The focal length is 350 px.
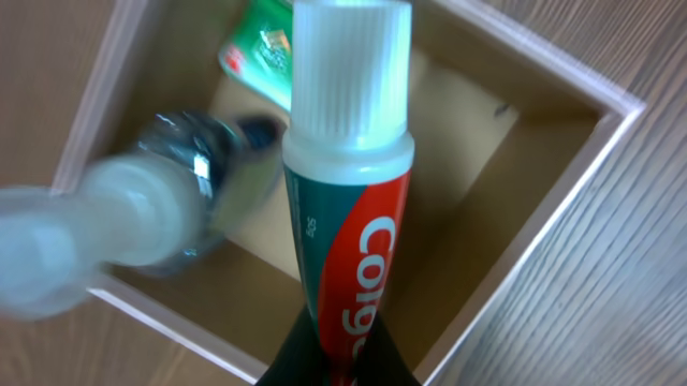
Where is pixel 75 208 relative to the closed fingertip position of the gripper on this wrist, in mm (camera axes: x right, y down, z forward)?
(-79, -29, 7)

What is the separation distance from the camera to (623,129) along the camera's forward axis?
12.3cm

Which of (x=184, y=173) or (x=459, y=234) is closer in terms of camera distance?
(x=184, y=173)

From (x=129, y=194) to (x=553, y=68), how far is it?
157 millimetres

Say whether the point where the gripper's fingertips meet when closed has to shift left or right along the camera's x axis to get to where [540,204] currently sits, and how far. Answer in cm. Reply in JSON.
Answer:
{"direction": "right", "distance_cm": 8.1}

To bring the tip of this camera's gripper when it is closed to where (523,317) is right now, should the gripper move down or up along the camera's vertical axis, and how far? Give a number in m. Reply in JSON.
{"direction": "down", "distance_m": 0.056}

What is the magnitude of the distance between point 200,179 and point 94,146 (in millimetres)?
58

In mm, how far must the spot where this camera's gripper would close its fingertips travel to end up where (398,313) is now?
150

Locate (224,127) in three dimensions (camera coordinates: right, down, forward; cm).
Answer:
(-5.5, -3.1, 16.1)

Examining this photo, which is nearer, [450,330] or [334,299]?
[334,299]

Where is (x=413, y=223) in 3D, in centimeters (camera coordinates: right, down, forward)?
(4.8, 2.1, 24.4)

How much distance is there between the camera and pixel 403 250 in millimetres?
249

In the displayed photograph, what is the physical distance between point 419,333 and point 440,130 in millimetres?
127

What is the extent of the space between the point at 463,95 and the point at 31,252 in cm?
22.0

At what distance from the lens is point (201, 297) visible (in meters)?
0.194

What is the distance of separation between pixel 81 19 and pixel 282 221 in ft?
0.654

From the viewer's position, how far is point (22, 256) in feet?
0.284

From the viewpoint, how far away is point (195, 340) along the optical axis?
6.56 inches

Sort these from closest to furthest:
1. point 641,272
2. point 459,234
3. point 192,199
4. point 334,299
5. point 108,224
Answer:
point 334,299
point 108,224
point 192,199
point 459,234
point 641,272

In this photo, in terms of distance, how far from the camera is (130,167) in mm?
125

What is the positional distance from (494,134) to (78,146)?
8.94 inches

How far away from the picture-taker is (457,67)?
20.6cm

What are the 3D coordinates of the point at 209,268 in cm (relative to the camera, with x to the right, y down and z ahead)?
(-8.6, 4.7, 22.1)

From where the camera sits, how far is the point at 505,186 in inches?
7.30

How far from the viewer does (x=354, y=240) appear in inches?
2.31

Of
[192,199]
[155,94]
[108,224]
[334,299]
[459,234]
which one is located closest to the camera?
[334,299]

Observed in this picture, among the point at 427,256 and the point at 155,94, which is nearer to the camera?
the point at 155,94
